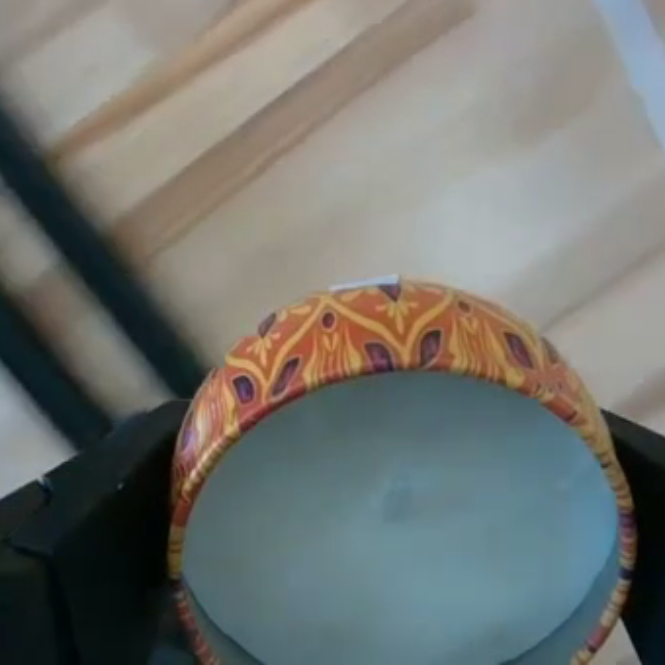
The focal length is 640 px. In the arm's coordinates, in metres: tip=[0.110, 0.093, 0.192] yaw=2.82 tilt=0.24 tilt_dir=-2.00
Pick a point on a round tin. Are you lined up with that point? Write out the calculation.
Round tin: pixel (398, 487)
Going straight down, the gripper lands at: (382, 429)
Gap right in the picture: about 0.000 m
Gap up in the picture: about -0.002 m
Picture right, in the arm's axes = (cos(yaw), sin(yaw)) = (cos(2.82), sin(2.82)) = (-0.949, 0.316)
Picture up, in the arm's axes = (-sin(yaw), cos(yaw)) = (-0.316, -0.949)
Move = gap right * picture right + gap up * picture up = 0.000 * (-0.949, 0.316) + (-0.002) * (-0.316, -0.949) = (0.001, 0.002) m
New position = tip + move = (0.110, 0.093) + (0.001, 0.002) = (0.111, 0.095) m
Length of the move = sqrt(0.001^2 + 0.002^2) = 0.002 m
Lined up (within 0.02 m)? 0.002 < 0.02, so yes
